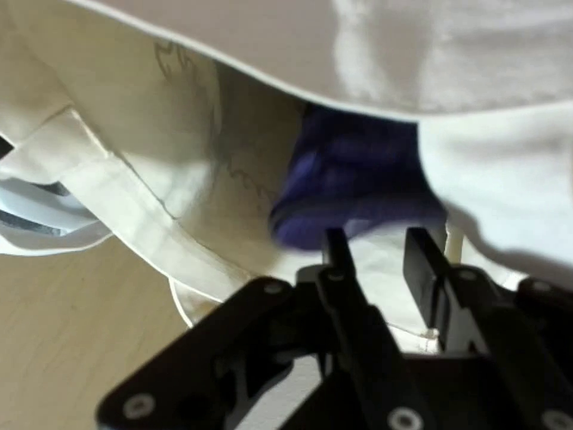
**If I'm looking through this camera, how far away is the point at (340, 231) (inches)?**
Around 6.5 in.

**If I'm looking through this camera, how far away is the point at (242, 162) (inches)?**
Around 11.7 in.

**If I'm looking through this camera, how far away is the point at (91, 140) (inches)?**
Around 8.0 in.

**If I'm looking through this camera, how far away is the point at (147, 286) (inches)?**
Around 34.1 in.

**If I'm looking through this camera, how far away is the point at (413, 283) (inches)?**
Around 6.5 in.

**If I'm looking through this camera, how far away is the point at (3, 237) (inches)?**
Around 7.7 in.

